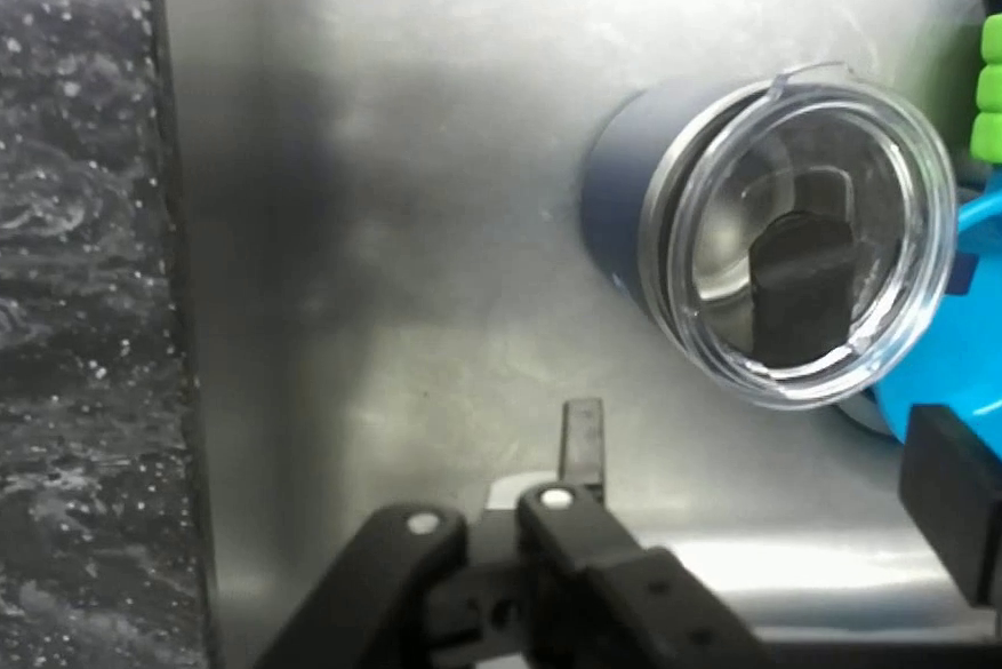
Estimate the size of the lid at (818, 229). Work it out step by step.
True span ≈ 8.9 cm
Endpoints: (730, 385), (895, 96)
Span in the image = sqrt((895 - 730)^2 + (385 - 96)^2) = 333 px
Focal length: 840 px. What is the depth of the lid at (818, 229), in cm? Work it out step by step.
Depth = focal length * true span / span in the image = 840 * 8.9 / 333 = 22.5 cm
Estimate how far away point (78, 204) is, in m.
0.163
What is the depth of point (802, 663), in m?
0.082
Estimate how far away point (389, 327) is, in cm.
31.6
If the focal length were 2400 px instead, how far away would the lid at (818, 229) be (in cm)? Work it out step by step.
Depth = focal length * true span / span in the image = 2400 * 8.9 / 333 = 64.1 cm
